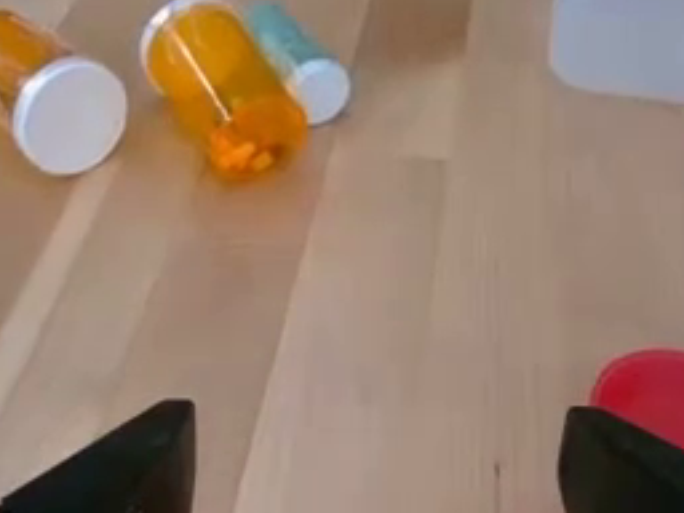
If a reach ended at the white cap at (68, 113) instead of the translucent orange medicine bottle at (217, 78), which way must the arm go to fix it, left or right?
(a) left
(b) right
Answer: b
Which way, left or right, would the translucent orange medicine bottle at (217, 78) travel in the picture if someone kicked it straight away from the white cap at (68, 113)?
(a) left
(b) right
Answer: b
